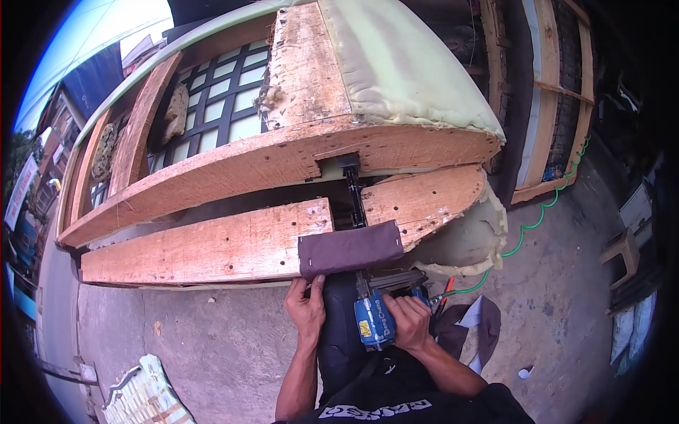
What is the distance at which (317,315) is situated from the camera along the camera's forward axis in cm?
37.2

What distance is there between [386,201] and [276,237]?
19.9 centimetres

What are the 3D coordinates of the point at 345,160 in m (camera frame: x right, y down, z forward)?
(0.011, -0.078, 0.291)

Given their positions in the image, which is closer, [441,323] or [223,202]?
[441,323]

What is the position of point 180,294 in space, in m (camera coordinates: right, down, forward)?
(-0.823, 0.408, 0.870)

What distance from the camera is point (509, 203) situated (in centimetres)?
83.1

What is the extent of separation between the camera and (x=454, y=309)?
0.70 m

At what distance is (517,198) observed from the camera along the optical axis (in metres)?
0.81

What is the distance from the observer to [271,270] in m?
0.35

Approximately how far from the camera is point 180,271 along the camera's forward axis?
35.7 centimetres

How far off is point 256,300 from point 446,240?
0.78m

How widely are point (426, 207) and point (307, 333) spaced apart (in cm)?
31.5

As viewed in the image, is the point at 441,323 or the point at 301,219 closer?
the point at 301,219

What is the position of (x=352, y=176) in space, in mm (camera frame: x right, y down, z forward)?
(24, -60, 319)

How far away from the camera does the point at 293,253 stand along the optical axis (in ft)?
1.17

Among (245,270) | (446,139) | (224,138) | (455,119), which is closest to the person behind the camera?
(455,119)

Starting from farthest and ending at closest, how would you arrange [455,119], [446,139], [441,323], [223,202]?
[223,202] > [441,323] > [446,139] > [455,119]

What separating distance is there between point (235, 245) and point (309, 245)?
14.0 centimetres

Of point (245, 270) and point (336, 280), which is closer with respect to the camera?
point (245, 270)

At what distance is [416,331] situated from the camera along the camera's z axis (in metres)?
0.33

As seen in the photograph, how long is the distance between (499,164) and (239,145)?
1194 millimetres

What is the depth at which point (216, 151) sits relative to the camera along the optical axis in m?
0.24

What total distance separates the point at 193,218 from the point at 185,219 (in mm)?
80
